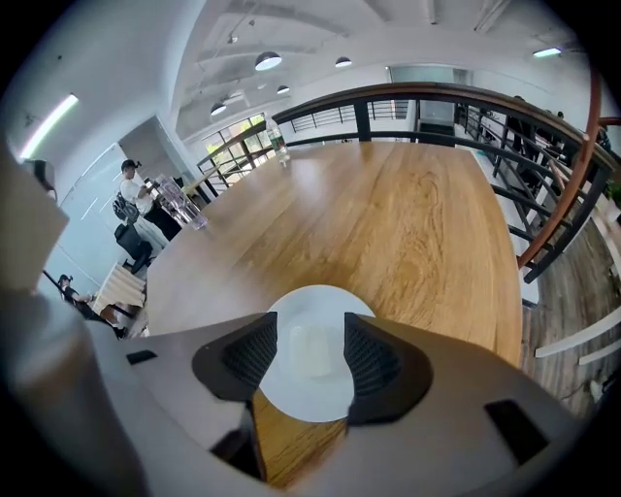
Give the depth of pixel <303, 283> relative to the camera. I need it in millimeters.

210 millimeters

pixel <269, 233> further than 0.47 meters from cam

no

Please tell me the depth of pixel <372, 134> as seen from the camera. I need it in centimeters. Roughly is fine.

61 centimeters

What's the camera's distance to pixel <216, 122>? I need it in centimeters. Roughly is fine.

355 centimeters

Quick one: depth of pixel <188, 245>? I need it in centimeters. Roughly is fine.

42 centimeters

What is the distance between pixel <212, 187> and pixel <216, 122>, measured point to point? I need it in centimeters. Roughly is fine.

382 centimeters

